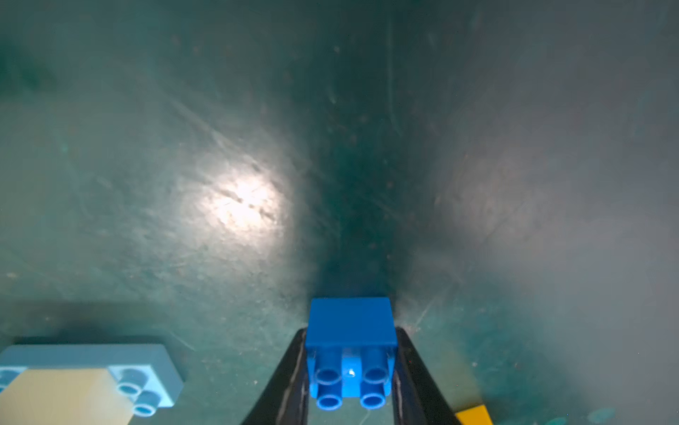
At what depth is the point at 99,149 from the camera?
2.71 inches

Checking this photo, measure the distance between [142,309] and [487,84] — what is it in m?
0.15

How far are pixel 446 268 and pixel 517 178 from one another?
0.04m

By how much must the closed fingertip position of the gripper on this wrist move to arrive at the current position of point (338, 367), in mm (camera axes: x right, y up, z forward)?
(-3, 2, -17)

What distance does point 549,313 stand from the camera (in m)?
0.11

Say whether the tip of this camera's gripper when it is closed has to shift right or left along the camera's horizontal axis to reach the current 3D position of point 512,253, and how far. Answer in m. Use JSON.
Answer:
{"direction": "right", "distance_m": 0.063}

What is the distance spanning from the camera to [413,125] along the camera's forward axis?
0.224 feet

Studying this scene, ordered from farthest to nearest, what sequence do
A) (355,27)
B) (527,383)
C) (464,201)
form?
(527,383) → (464,201) → (355,27)

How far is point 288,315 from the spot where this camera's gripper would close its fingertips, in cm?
2.7

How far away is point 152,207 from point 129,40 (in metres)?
0.04

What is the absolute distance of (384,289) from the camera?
97mm

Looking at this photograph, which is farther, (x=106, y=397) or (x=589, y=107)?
(x=106, y=397)

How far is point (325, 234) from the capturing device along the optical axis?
8.4cm

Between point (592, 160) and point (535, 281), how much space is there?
48 mm

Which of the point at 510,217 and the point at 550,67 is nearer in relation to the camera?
the point at 550,67

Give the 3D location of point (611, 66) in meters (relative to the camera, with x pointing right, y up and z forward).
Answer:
(0.071, 0.035, 0.063)

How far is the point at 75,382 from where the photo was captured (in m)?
0.10

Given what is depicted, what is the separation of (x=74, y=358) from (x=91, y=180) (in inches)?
3.29

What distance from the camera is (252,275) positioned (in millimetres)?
92

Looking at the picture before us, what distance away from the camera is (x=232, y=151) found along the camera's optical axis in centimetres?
7.0

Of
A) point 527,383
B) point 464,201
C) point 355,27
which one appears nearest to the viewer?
point 355,27

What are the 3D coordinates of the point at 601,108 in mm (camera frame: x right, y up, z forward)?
(73, 27, 68)

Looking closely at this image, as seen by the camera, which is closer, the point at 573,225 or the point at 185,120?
the point at 185,120

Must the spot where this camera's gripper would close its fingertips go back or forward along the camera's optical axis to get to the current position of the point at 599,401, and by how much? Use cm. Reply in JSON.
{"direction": "forward", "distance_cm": 5.3}

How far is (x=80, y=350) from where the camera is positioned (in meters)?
0.10

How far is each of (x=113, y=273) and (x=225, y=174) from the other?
0.06m

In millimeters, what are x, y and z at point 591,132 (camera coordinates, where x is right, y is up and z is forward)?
(74, 21, 71)
